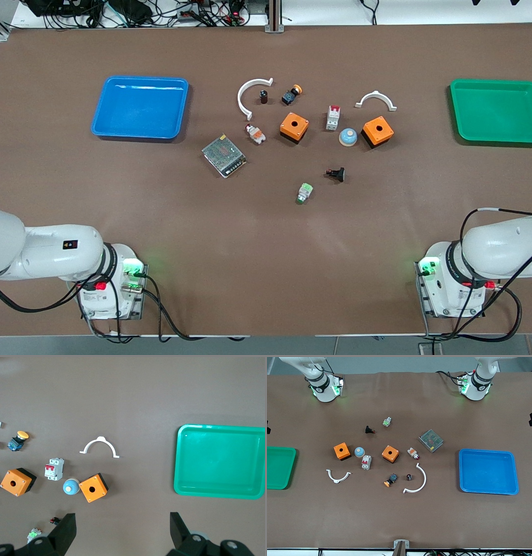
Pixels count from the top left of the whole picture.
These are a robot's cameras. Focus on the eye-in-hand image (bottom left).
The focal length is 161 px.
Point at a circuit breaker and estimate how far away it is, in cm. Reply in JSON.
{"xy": [54, 469], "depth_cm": 57.4}
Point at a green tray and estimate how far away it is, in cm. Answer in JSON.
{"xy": [178, 461], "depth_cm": 58.7}
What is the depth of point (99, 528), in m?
0.659
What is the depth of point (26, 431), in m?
0.629
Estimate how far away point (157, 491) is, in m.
0.631
